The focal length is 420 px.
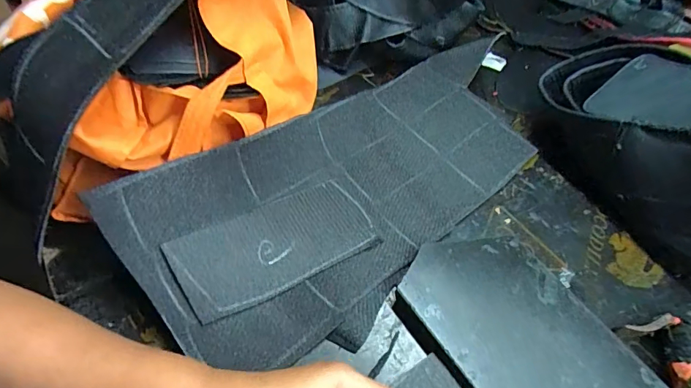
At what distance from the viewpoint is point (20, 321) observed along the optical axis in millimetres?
268

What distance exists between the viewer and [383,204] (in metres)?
0.439

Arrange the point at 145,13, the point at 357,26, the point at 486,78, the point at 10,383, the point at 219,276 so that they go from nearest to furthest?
the point at 10,383 < the point at 145,13 < the point at 219,276 < the point at 357,26 < the point at 486,78

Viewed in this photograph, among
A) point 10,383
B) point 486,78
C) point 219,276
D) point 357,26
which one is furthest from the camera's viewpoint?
point 486,78

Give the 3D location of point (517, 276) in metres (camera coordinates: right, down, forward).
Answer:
(0.155, 0.075, 0.383)

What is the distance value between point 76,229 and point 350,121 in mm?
300

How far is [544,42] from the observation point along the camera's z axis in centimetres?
59.9

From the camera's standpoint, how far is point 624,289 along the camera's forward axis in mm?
403

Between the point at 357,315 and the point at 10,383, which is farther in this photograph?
the point at 357,315

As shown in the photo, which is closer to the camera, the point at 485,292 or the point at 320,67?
the point at 485,292

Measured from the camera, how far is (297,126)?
0.427m

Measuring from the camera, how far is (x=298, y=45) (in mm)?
413

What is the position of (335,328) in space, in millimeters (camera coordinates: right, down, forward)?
(-8, 114, 361)

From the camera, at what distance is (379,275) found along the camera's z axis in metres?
0.392

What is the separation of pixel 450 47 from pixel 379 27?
0.371ft

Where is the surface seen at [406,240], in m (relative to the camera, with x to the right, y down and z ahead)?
(0.060, 0.046, 0.417)

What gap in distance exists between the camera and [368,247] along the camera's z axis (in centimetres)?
40.7

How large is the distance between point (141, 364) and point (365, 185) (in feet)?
0.881

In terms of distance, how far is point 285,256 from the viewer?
38.8 centimetres

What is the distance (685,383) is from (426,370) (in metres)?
0.218

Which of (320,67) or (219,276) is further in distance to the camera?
(320,67)

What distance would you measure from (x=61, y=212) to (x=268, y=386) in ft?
0.931

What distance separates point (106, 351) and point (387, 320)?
0.709 feet
